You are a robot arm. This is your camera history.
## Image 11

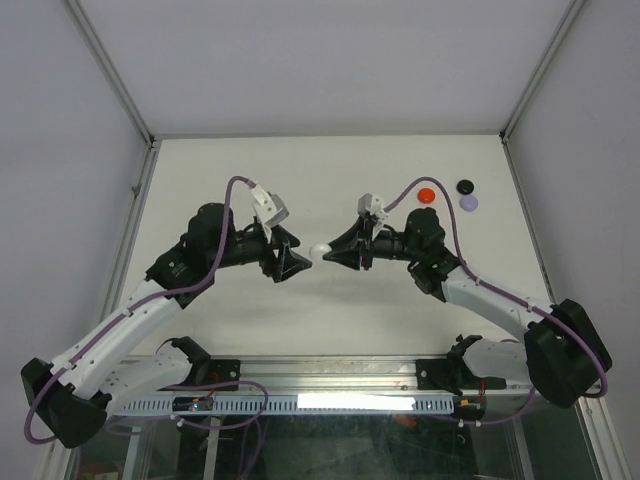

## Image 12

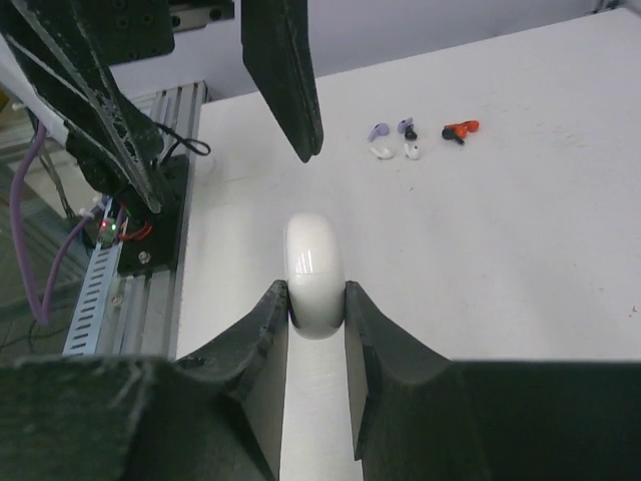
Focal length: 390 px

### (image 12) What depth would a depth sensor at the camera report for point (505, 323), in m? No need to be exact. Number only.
0.34

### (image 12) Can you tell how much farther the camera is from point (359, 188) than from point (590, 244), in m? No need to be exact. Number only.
0.09

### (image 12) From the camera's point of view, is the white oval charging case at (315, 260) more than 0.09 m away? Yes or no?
yes

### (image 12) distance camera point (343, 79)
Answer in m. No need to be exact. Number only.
0.62

